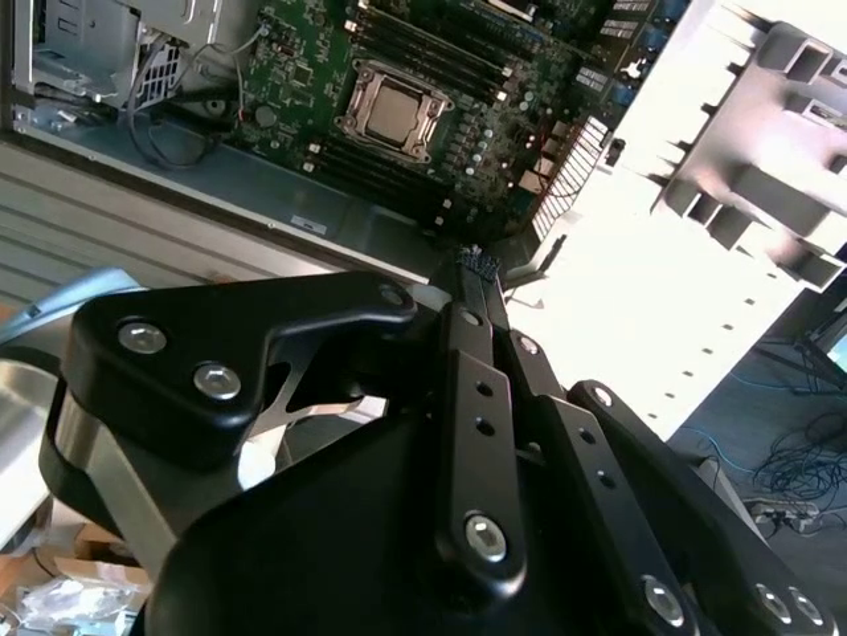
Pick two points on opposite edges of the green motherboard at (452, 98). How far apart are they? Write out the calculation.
True span ≈ 30.8 cm
Edge pixels: (254, 49), (573, 129)
Span in the image = sqrt((573 - 254)^2 + (129 - 49)^2) = 329 px
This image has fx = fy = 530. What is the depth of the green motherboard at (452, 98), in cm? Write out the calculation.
Distance from the camera = focal length * true span / span in the image = 530 * 30.8 / 329 = 49.6 cm
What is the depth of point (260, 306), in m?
0.092
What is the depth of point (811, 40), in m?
0.446
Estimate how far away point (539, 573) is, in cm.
7.2
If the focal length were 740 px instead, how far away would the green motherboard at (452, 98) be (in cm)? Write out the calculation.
Distance from the camera = focal length * true span / span in the image = 740 * 30.8 / 329 = 69.3 cm
